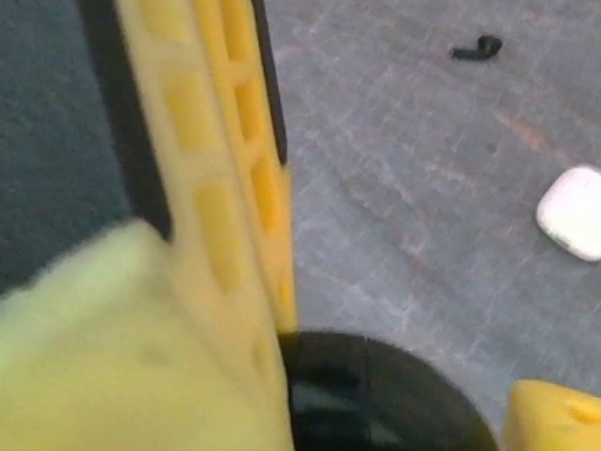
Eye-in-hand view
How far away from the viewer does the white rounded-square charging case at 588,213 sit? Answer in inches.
13.5 inches or so.
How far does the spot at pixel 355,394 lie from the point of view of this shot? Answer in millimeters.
It's roughly 78 millimeters from the lens.
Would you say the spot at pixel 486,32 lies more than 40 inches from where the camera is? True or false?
false
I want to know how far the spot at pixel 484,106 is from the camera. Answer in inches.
Roughly 15.5 inches from the viewpoint.
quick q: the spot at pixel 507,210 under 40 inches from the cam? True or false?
true
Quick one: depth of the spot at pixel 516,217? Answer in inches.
The spot at pixel 516,217 sits about 14.3 inches away.
